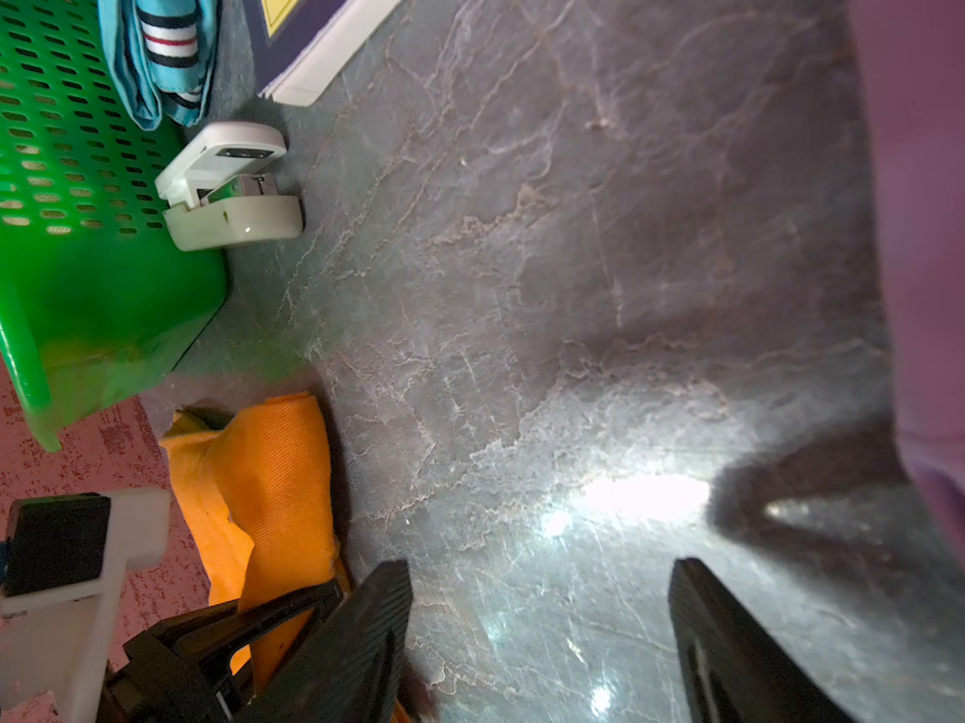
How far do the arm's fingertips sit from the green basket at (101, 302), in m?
0.259 m
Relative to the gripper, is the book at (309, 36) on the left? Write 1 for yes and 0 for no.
1
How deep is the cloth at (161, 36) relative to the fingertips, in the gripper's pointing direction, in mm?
153 mm
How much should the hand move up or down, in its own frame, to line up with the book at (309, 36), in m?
0.116 m up
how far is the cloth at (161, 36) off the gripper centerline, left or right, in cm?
16.5 cm left
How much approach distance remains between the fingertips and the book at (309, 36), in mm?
99 mm
